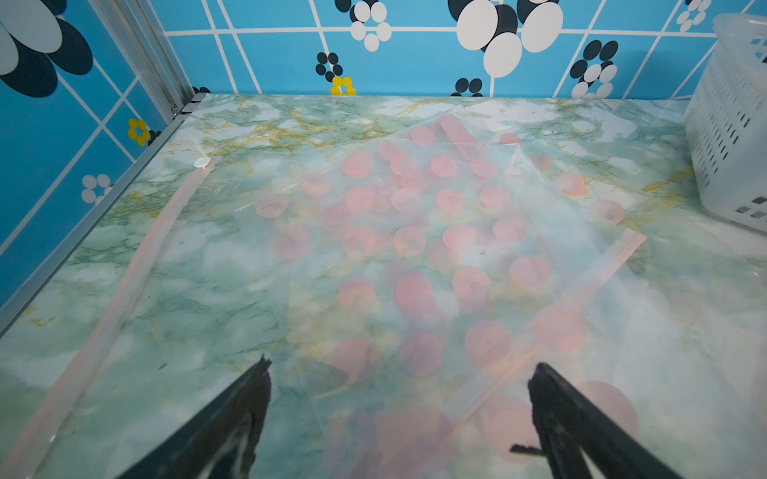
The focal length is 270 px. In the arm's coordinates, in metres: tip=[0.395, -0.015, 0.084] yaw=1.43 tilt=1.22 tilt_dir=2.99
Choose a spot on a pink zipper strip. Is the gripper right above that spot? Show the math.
Pink zipper strip: pixel (124, 282)
Spot straight below the gripper: (391, 419)
Gap right in the image ≈ -0.201 m
Gap up in the image ≈ 0.080 m
Image right, in the arm's axes = (cos(yaw), sin(yaw)) = (cos(1.43), sin(1.43)) = (0.140, 0.990)
Image up, in the arm's axes = (-sin(yaw), cos(yaw)) = (-0.990, 0.140)
Move = gap right × image right + gap up × image up = -0.201 × (0.140, 0.990) + 0.080 × (-0.990, 0.140) = (-0.107, -0.188) m
New position = tip + move = (0.395, -0.015) + (-0.107, -0.188) = (0.288, -0.203) m
Distance to move = √((-0.107)² + (-0.188)²) = 0.216 m
Lined up (within 0.02 m)? 0.216 ≥ 0.02, so no
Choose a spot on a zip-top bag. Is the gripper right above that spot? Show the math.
Zip-top bag: pixel (414, 232)
Spot straight below the gripper: (391, 419)
Gap right in the image ≈ 0.019 m
Gap up in the image ≈ 0.126 m
Image right, in the arm's axes = (cos(yaw), sin(yaw)) = (cos(1.43), sin(1.43)) = (0.140, 0.990)
Image up, in the arm's axes = (-sin(yaw), cos(yaw)) = (-0.990, 0.140)
Move = gap right × image right + gap up × image up = 0.019 × (0.140, 0.990) + 0.126 × (-0.990, 0.140) = (-0.122, 0.036) m
New position = tip + move = (0.395, -0.015) + (-0.122, 0.036) = (0.273, 0.021) m
Distance to move = √((-0.122)² + 0.036²) = 0.127 m
Lined up (within 0.02 m)? 0.127 ≥ 0.02, so no
